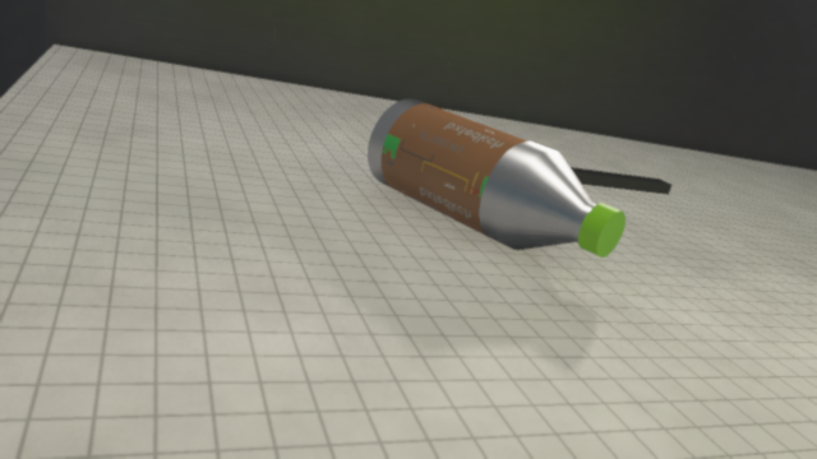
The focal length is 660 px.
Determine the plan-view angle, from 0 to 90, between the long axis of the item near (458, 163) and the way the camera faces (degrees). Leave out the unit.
49
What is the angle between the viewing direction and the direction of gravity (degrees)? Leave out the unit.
71
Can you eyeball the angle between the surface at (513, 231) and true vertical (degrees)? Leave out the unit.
27
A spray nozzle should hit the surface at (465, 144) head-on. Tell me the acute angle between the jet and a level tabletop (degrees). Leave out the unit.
43
